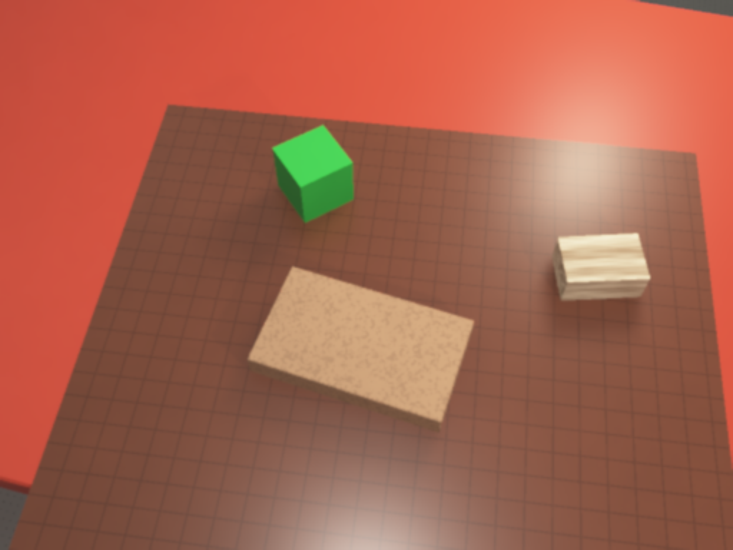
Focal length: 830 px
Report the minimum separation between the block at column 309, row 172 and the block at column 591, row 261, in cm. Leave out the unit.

18

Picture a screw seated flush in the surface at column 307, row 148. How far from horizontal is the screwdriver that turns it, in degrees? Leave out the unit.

90

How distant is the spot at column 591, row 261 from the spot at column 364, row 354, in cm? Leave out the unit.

20

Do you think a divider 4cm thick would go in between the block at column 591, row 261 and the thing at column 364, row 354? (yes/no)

Yes

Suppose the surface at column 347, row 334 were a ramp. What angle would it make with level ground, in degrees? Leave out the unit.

0

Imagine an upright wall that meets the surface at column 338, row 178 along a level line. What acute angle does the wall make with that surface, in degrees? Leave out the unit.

1

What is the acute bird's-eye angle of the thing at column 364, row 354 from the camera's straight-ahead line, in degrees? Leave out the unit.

70

